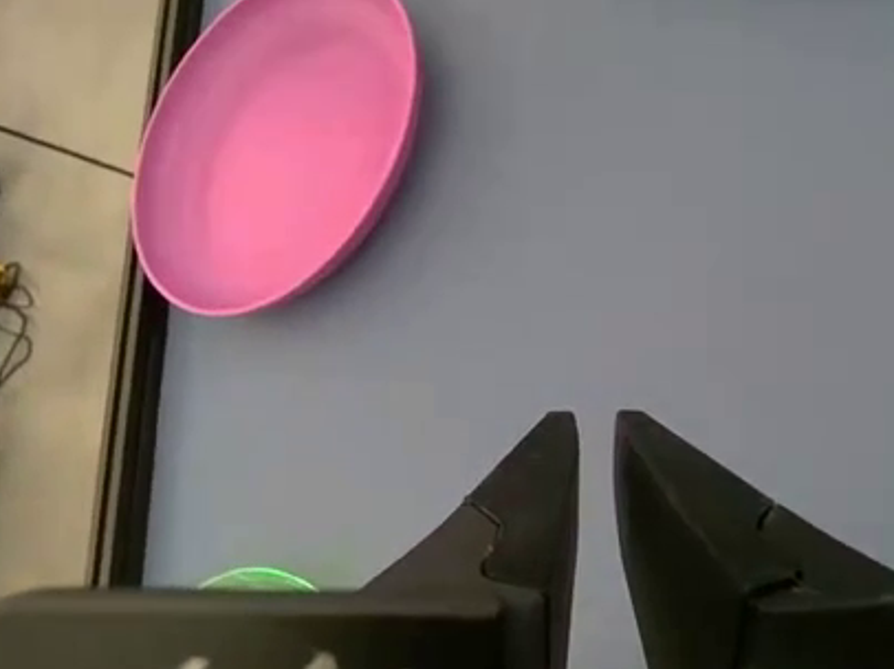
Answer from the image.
### Please tell me if, in the camera image, the end effector must shift up or down to be aimed at the translucent pink plate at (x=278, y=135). Return JSON.
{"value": "up"}

